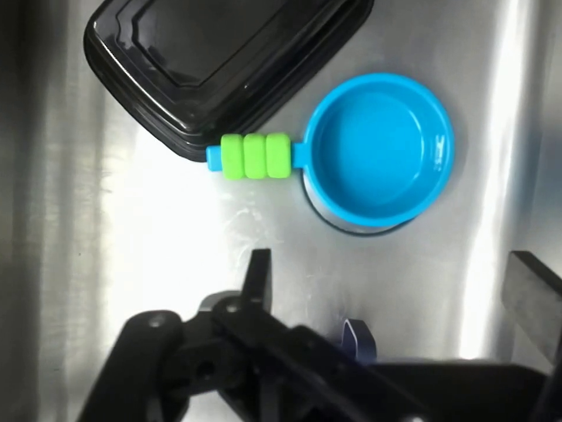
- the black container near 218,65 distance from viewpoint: 30 cm
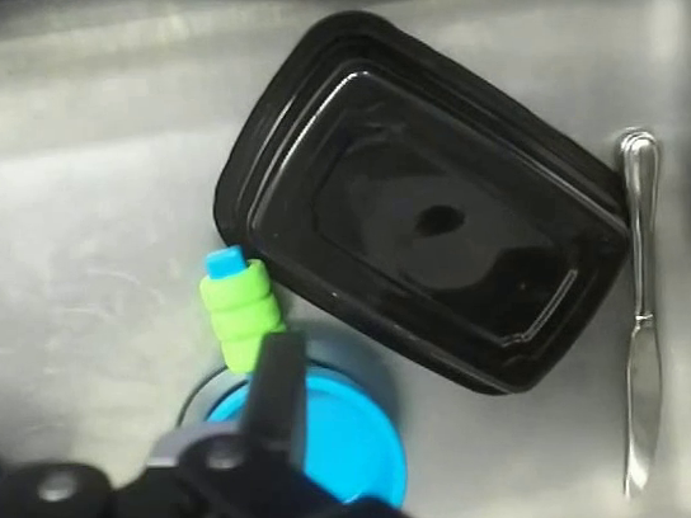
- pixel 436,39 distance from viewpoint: 49 cm
